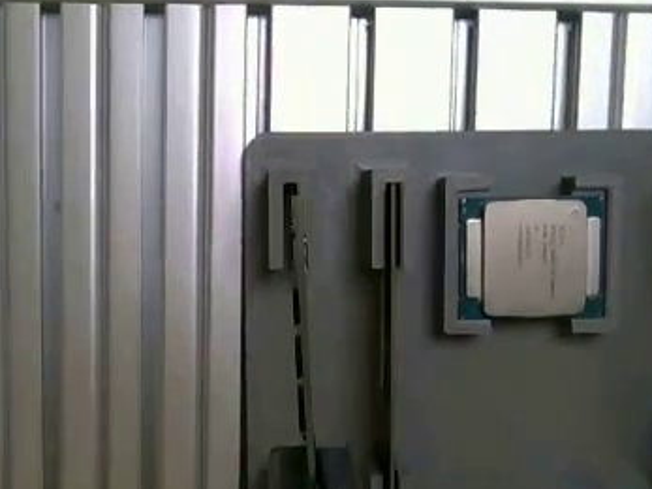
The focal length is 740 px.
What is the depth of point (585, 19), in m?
0.284
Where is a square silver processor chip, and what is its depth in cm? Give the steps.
Pixel: (532, 239)
Edge pixels: (534, 200), (534, 316)
Span in the image = 316 − 200 = 116 px
Real span ≈ 4.3 cm
Distance = focal length × real span ÷ span in the image = 740 × 4.3 ÷ 116 = 27.4 cm
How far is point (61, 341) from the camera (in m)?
0.294
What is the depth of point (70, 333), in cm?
29.3
